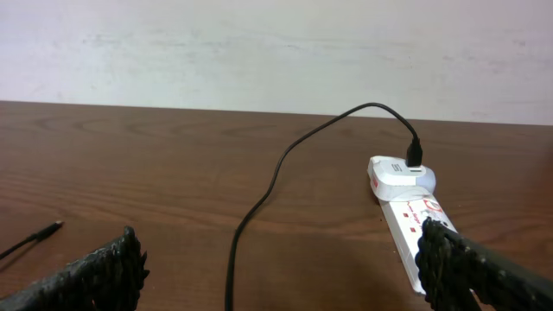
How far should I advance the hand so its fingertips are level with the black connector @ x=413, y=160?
22.9 centimeters
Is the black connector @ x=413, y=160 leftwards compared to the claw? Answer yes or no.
No
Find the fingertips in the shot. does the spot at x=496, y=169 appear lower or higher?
Higher
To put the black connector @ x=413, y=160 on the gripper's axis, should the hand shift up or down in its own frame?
Down
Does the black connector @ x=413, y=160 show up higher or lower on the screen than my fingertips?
Higher
